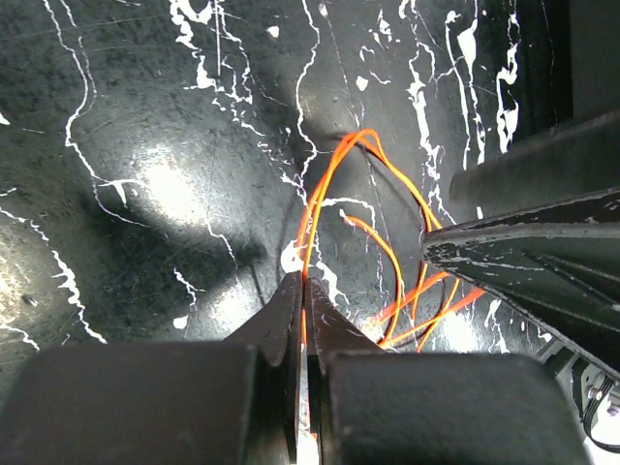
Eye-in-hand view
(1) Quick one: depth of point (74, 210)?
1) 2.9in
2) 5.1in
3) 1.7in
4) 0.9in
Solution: 2
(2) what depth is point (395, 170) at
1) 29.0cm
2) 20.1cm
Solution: 2
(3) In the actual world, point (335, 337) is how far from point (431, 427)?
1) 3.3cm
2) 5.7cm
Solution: 2
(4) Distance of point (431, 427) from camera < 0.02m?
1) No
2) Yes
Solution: 1
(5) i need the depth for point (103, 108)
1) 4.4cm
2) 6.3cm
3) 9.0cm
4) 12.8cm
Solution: 4
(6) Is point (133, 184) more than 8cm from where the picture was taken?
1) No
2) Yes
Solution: 2
